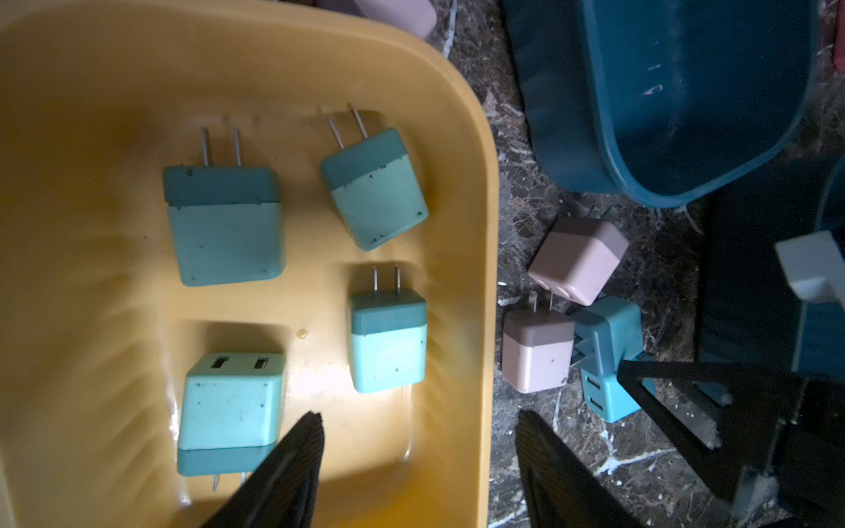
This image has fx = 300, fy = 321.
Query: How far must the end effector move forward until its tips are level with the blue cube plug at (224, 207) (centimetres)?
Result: 5.8 centimetres more.
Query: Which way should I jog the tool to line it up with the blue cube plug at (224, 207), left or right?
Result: Left, I think.
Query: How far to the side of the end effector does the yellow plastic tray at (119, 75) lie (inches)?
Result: Close to 4.2 inches left.
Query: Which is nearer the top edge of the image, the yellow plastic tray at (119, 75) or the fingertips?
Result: The yellow plastic tray at (119, 75) is nearer the top of the image than the fingertips.
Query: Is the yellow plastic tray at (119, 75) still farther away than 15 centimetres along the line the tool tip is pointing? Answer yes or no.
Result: No
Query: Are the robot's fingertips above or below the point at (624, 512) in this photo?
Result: The robot's fingertips appear above the point at (624, 512) in the photo.
